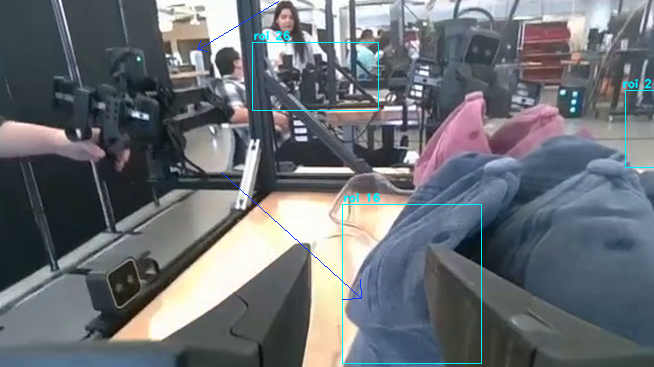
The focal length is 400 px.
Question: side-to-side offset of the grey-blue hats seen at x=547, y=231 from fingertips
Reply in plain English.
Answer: To line the gripper up with the grey-blue hats seen at x=547, y=231, it needs to move 8.4 cm to the right.

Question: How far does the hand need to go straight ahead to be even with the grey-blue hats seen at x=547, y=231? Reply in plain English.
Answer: Projected onto the approach axis, the distance from the fingertips to the grey-blue hats seen at x=547, y=231 comes to 5.9 cm.

